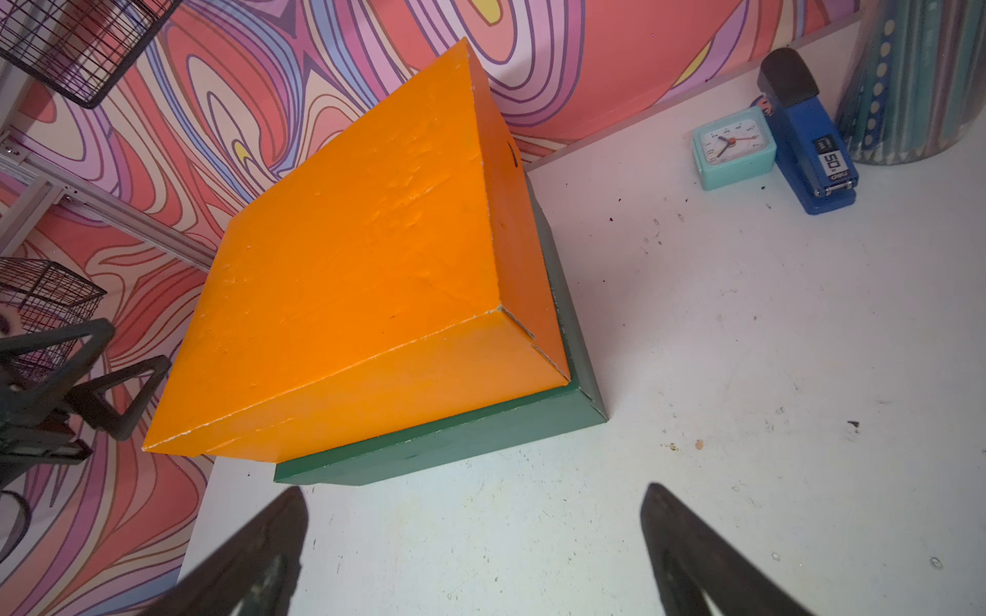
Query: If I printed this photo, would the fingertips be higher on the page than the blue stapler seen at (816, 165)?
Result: no
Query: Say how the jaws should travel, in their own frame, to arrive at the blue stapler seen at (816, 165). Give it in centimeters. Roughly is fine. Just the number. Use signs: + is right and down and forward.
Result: (+30, -6, +27)
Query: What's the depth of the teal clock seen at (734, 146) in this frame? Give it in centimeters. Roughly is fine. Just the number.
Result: 36
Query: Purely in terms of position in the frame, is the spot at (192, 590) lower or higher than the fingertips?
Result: lower
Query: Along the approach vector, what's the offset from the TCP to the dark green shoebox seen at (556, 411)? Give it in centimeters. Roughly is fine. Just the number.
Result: 16
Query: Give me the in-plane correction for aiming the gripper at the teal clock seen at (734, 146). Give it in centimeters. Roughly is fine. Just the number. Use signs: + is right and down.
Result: (+27, -7)
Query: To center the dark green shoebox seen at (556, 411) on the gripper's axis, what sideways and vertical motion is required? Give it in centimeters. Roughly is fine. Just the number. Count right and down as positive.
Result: (+6, +11)
